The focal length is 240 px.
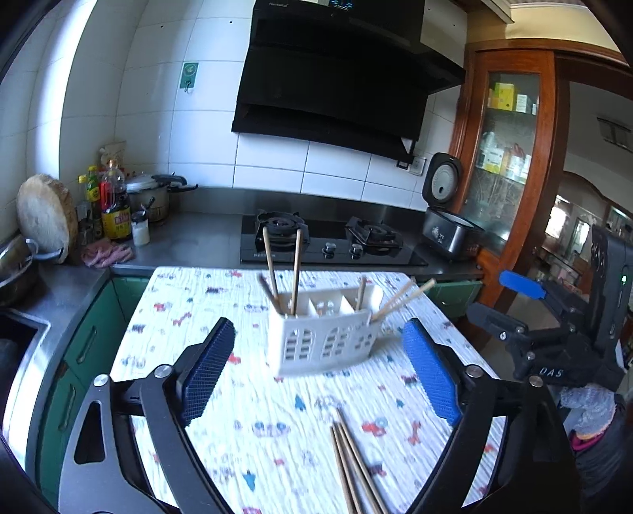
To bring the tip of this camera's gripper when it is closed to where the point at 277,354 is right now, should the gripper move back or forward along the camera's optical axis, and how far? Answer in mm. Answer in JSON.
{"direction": "forward", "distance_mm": 224}

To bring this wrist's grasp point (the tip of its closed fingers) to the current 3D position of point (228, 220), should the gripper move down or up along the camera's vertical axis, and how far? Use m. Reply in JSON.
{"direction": "up", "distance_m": 0.187}

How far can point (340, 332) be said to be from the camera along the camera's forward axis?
361 mm

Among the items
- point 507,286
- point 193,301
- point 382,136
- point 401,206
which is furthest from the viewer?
point 401,206

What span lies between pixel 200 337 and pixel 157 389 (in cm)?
40.8

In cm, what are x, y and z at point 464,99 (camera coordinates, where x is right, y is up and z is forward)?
(86.9, 93.4, 104.7)

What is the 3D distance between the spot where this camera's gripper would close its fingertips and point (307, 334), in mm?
227

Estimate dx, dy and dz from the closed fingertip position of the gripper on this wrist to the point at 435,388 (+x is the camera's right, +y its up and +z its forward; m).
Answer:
(0.048, -0.020, -0.050)

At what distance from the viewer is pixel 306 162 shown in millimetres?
1096

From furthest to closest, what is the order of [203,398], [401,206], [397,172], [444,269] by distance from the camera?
[401,206]
[397,172]
[444,269]
[203,398]

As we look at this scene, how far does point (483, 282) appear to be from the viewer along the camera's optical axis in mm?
1038

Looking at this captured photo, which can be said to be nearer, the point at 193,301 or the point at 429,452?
the point at 429,452

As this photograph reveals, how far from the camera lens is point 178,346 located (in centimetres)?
38.0

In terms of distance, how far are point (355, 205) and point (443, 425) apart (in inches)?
42.87

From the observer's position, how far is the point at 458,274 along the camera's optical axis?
960mm

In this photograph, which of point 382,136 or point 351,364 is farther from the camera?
point 382,136

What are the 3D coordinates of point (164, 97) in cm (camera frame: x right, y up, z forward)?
(-69.2, 70.9, 75.5)

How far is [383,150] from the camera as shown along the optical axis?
109.5cm

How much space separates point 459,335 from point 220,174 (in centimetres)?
111.6

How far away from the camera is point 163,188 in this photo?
2.649ft

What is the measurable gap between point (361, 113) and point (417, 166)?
48.8 cm

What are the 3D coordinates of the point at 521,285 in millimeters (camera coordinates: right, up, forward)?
(217, -32, 195)

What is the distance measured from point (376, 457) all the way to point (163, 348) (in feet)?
1.331

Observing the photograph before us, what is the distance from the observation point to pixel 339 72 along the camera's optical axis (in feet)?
2.736

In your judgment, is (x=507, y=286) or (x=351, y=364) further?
(x=351, y=364)

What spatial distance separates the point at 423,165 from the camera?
4.110ft

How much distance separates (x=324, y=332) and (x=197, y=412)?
0.944 ft
